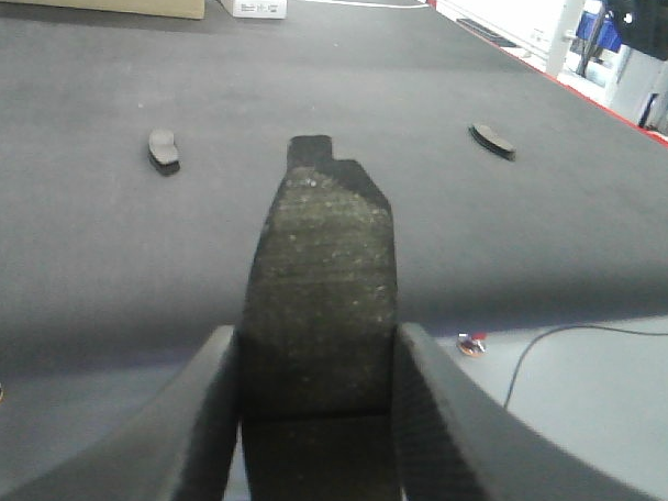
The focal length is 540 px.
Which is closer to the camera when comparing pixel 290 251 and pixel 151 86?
pixel 290 251

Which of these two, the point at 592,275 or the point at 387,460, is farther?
the point at 592,275

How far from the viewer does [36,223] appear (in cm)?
55.1

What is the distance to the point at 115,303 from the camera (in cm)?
48.8

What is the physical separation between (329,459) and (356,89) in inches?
37.85

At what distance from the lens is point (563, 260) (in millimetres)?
639

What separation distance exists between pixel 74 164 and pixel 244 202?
216 millimetres

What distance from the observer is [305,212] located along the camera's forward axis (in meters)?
0.127

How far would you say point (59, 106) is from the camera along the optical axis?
775 mm

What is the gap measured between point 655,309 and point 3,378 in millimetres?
702

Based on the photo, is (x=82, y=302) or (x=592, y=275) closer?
(x=82, y=302)

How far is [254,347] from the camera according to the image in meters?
0.115

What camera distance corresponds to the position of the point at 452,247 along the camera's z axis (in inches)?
24.56

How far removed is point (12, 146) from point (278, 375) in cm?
69.2

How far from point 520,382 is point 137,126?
4.603ft

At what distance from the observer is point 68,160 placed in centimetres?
65.6

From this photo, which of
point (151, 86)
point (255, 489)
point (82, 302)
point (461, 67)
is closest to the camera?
point (255, 489)

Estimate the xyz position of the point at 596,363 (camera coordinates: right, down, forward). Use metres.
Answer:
(0.863, 0.370, 1.844)

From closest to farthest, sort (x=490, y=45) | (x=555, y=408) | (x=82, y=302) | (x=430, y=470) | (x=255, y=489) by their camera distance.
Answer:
(x=430, y=470), (x=255, y=489), (x=82, y=302), (x=490, y=45), (x=555, y=408)

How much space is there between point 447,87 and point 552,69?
1.174 feet

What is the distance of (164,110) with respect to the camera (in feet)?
2.666

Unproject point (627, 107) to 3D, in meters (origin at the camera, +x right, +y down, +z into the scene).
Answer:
(0.990, -0.485, 1.848)

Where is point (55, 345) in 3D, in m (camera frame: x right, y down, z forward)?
(-0.239, 0.081, 0.465)
